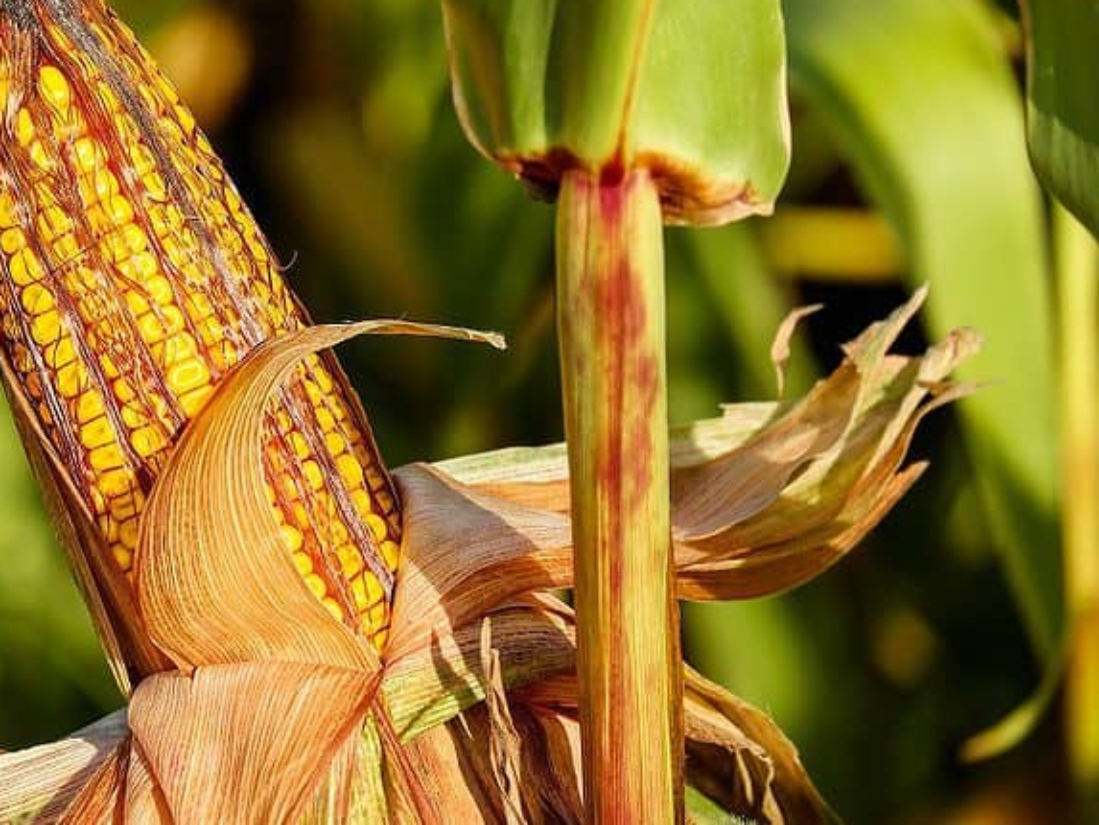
1. how wide would u say the pale husk leaf located at (766, 469) is
Use m.
0.058
2. how far is it the corn cob located at (135, 282) to the green corn leaf located at (944, 206)
Use m.
0.409
3. What's the camera's distance to the pale husk leaf located at (766, 469) in m?
0.639
